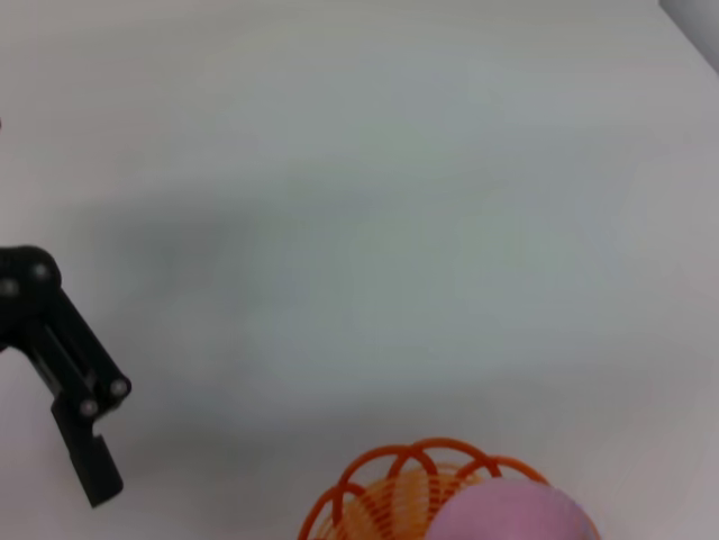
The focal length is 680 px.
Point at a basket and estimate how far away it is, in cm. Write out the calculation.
Location: (396, 506)
Endpoints: (312, 509), (532, 470)
Apparent size = sqrt((532 - 312)^2 + (509 - 470)^2) = 223 px
Actual size: about 8.2 cm
Distance = focal length * actual size / apparent size = 680 * 8.2 / 223 = 25.0 cm
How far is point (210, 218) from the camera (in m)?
0.377
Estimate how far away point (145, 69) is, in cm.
45.2
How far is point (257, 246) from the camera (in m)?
0.366
